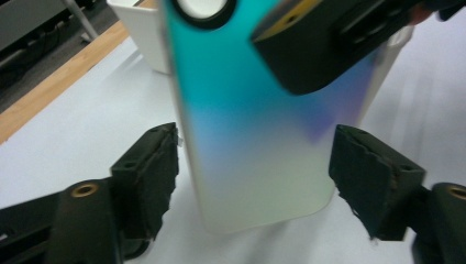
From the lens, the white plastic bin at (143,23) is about 0.239 metres away.
